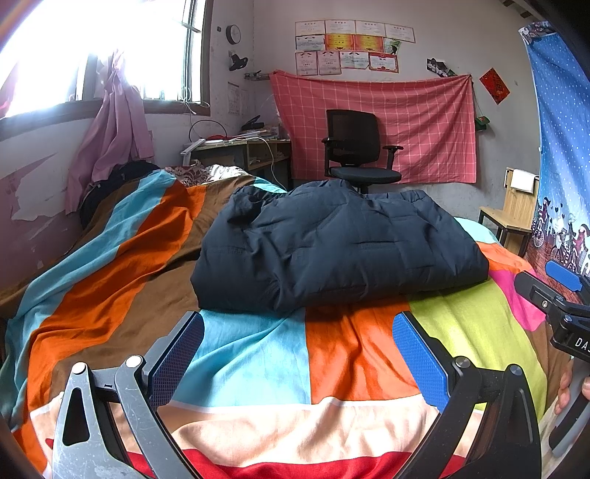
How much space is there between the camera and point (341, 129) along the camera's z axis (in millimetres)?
1584

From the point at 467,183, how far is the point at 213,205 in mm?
2231

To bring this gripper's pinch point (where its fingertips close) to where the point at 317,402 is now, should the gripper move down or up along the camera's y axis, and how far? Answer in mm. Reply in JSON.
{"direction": "down", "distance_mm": 138}

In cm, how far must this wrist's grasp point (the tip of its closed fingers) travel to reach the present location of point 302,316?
22.4

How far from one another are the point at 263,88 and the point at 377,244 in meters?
2.034

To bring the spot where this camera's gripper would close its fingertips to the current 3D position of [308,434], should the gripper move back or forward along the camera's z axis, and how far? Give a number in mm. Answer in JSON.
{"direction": "forward", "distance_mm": 34}

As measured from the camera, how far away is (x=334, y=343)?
0.298 metres

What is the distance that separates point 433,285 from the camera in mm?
305

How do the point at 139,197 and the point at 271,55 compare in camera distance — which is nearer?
the point at 139,197

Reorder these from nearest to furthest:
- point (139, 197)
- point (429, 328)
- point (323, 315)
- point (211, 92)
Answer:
1. point (429, 328)
2. point (323, 315)
3. point (139, 197)
4. point (211, 92)

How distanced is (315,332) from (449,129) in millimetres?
2169

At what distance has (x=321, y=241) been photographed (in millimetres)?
330

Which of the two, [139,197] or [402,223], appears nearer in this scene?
[402,223]

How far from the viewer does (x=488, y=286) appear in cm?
31.3

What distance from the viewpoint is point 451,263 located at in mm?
308

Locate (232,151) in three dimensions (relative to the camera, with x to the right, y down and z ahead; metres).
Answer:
(-0.300, -0.453, 0.964)

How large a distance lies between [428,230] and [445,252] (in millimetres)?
54

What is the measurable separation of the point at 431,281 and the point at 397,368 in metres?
0.142

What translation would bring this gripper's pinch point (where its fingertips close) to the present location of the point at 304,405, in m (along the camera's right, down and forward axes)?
(0.009, 0.139, 0.074)

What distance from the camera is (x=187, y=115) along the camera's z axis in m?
0.987

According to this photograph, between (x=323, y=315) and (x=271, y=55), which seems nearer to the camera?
(x=323, y=315)

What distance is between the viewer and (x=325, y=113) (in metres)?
1.674

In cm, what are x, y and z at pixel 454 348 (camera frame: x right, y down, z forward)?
(22.1, 14.0, 23.5)

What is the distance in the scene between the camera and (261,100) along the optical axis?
5.695 ft

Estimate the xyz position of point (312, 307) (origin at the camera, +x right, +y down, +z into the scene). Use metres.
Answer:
(0.026, 0.098, 0.361)

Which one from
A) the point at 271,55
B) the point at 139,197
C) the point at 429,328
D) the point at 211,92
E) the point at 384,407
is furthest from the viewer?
the point at 271,55

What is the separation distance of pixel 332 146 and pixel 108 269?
167.2 cm
